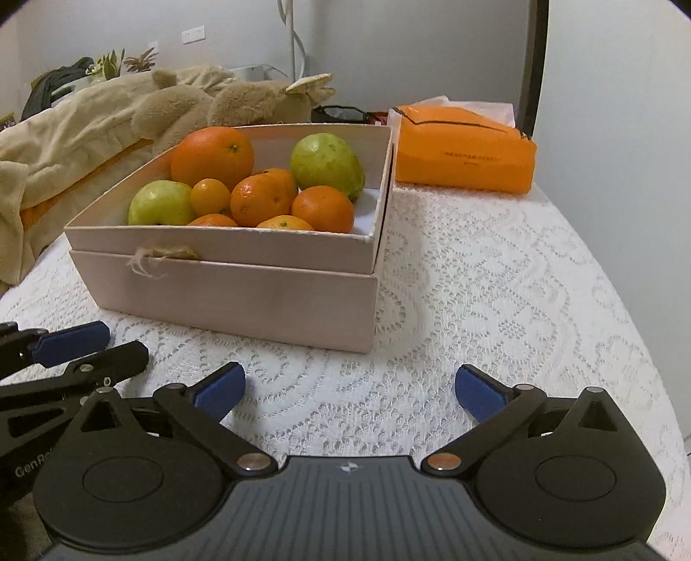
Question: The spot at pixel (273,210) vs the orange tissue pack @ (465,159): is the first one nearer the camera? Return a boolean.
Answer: True

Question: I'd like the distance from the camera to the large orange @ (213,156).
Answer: 219 mm.

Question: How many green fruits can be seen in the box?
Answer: Two

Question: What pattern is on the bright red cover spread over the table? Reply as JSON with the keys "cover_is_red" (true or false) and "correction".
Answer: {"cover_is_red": false, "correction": "The table cover is white, with a lace-like pattern."}

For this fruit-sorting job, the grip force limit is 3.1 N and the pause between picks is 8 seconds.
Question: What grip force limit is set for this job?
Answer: 3.1 N

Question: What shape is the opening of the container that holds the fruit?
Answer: Rectangular

